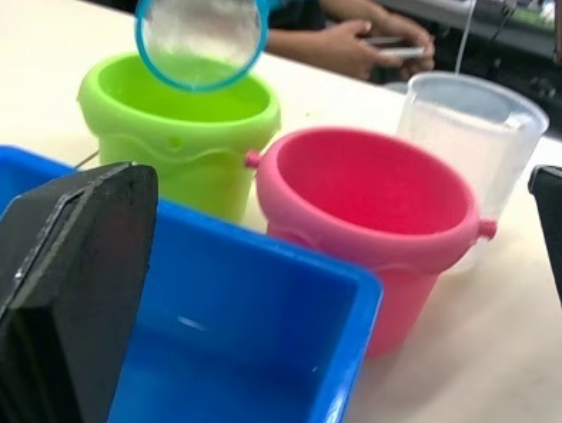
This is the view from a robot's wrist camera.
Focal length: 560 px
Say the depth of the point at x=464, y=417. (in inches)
around 11 in

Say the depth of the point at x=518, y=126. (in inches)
around 12 in

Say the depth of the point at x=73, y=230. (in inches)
around 3 in

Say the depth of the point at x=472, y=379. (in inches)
around 12 in

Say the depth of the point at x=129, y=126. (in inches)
around 11 in

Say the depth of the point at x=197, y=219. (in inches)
around 10 in

